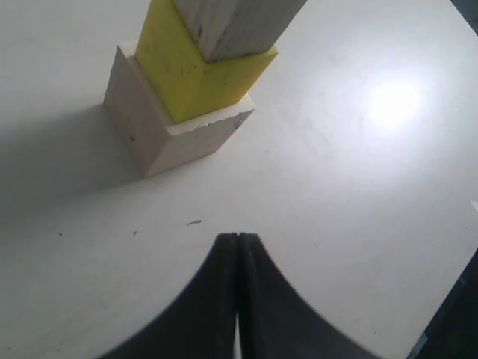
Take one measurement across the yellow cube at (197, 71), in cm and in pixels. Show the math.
Real span: about 8.2 cm
Endpoints: (137, 44), (245, 93)
Span in the image = sqrt((245 - 137)^2 + (93 - 44)^2) = 119 px
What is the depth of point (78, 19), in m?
0.35
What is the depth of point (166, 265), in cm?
29.1
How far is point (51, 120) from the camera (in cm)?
29.7
